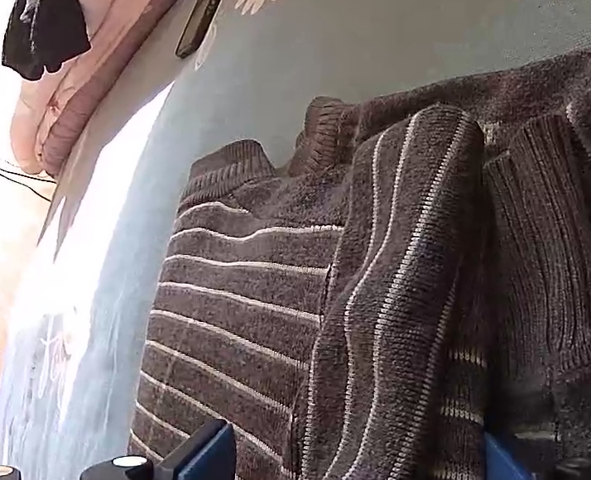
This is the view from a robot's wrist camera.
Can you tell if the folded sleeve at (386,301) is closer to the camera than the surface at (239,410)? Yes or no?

Yes

